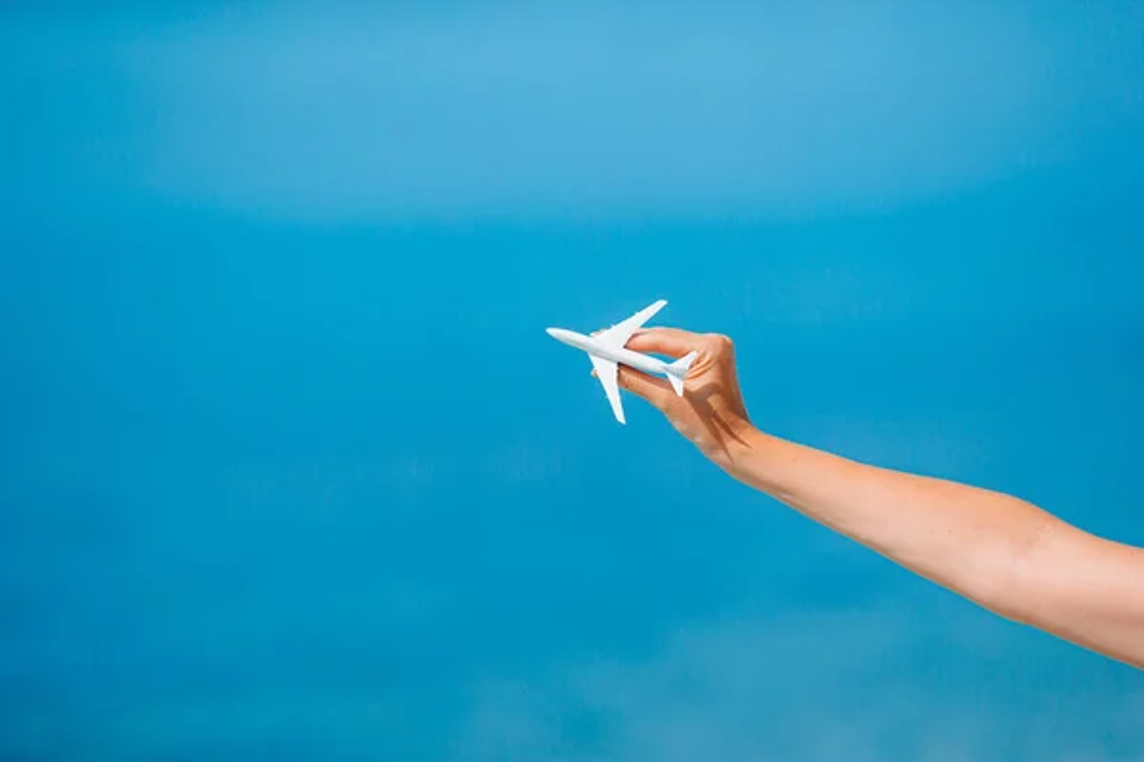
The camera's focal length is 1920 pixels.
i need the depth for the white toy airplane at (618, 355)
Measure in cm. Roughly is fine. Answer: 138 cm.
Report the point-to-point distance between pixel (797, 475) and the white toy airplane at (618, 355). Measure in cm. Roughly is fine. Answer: 49 cm.
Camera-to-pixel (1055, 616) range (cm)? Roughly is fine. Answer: 81 cm.
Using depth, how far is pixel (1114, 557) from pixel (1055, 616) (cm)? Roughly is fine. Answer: 4 cm.
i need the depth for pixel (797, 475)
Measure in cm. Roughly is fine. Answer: 91 cm.
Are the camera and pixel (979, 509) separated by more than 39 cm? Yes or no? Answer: Yes.
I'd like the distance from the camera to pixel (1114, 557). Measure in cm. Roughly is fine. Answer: 80 cm.
